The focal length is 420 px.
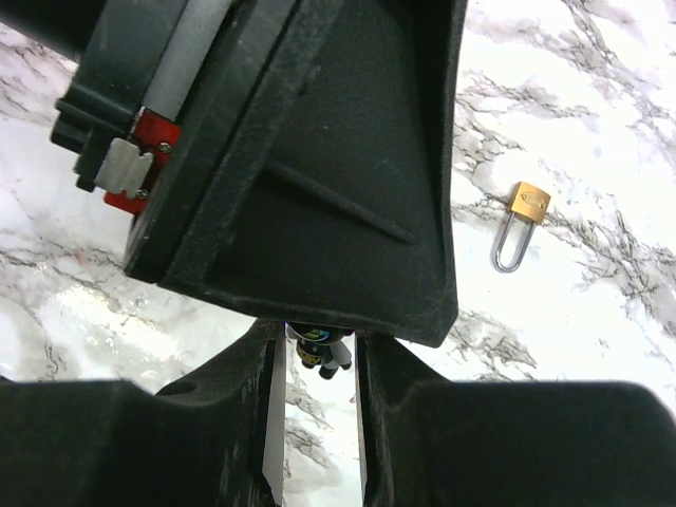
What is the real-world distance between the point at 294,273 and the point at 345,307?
16 mm

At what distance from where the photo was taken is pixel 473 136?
0.339 m

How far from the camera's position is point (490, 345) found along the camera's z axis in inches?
13.14

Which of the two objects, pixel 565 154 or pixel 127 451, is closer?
pixel 127 451

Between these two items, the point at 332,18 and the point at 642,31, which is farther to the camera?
the point at 642,31

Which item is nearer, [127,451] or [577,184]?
[127,451]

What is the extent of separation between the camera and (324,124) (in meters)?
0.073

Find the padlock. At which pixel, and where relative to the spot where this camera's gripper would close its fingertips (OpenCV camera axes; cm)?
(525, 211), offset (15.5, -5.5, 18.3)

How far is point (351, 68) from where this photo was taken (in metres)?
0.072

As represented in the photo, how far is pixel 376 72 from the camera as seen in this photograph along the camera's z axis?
75mm

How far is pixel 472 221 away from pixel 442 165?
0.264 m

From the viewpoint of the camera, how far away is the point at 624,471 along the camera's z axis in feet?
0.096

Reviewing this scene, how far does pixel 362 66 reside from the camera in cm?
7.3

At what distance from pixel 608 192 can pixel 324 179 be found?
37.2 centimetres

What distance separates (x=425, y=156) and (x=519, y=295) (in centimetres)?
28.9

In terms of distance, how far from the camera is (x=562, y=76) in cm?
35.6

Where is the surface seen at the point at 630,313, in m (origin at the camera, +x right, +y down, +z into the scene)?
(0.253, 0.050, 0.358)

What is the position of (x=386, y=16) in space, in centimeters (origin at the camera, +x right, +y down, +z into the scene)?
(0.8, -4.2, 7.2)
